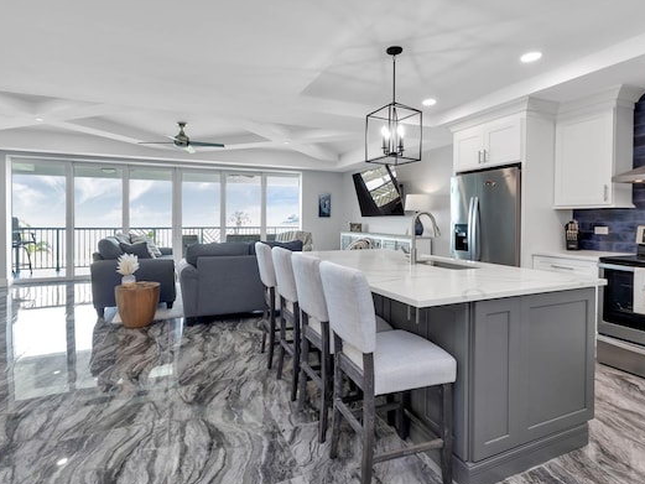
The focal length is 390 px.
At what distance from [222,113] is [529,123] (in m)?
3.16

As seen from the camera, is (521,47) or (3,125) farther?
(3,125)

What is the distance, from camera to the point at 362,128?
4961mm

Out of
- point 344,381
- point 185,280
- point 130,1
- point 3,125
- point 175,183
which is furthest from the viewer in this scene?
point 175,183

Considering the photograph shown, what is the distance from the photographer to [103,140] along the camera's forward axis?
6729mm

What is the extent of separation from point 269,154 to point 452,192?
14.5ft

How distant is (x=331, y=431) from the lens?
7.01 ft

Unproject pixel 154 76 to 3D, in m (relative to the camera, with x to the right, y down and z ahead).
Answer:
(-1.43, -1.40, 3.32)

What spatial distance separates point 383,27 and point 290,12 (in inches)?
24.7

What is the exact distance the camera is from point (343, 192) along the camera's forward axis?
9313 mm

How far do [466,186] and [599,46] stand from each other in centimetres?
173

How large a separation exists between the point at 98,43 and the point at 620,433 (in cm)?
408

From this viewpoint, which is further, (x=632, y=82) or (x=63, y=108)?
(x=63, y=108)

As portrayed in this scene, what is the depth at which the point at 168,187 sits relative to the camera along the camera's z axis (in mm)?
8117

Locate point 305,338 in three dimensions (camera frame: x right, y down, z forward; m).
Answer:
(-0.11, 0.60, 2.39)

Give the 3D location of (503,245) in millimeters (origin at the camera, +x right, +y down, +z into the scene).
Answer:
(1792, 39, 3867)

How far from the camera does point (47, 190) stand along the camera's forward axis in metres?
7.38

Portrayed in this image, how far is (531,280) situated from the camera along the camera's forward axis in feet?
6.36

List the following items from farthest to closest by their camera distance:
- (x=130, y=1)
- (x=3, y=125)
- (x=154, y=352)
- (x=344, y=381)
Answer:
(x=3, y=125) → (x=154, y=352) → (x=344, y=381) → (x=130, y=1)

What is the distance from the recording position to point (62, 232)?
301 inches

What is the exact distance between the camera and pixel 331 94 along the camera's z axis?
3950mm

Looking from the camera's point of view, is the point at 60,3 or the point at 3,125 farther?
the point at 3,125

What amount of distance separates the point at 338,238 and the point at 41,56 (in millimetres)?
7014
